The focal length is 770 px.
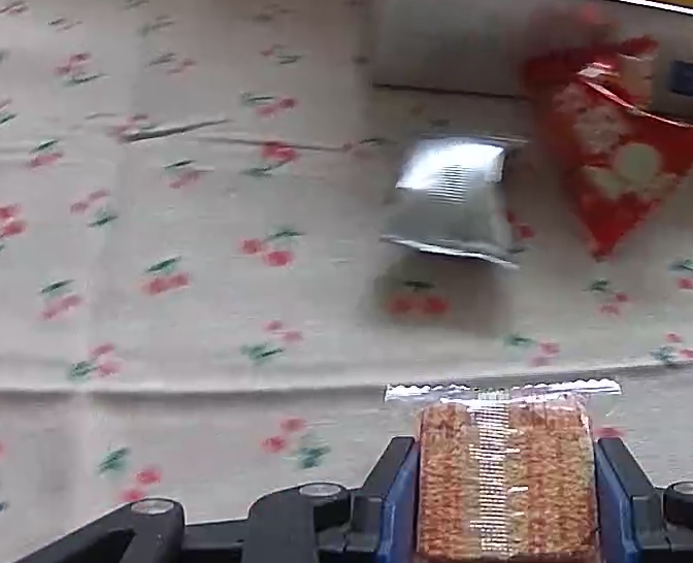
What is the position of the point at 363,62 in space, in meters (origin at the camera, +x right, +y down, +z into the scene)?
(0.005, -0.080, 0.275)

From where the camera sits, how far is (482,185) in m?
0.209

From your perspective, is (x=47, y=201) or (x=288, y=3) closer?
(x=47, y=201)

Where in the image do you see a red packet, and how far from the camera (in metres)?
[616, 157], 0.217 metres

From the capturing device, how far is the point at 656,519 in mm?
99

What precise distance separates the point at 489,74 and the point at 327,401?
13.8cm

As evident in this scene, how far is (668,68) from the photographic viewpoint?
25.2cm

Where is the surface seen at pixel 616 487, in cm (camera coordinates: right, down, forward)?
(4.1, 3.2, 11.0)

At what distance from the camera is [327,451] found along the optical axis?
0.571 feet

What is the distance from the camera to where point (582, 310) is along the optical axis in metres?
0.206

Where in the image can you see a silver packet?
[451,198]

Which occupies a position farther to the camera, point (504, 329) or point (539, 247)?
point (539, 247)

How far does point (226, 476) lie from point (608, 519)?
0.089 m

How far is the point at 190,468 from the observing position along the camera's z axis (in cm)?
16.9

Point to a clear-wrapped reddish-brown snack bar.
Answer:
(507, 487)

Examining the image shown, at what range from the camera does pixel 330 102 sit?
259 millimetres

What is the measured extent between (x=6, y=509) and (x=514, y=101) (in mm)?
212

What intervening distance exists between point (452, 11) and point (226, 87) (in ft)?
0.268

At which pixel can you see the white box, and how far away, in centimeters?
(606,15), 23.8 centimeters

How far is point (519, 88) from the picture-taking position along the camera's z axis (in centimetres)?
26.3

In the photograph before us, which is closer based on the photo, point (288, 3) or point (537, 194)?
point (537, 194)
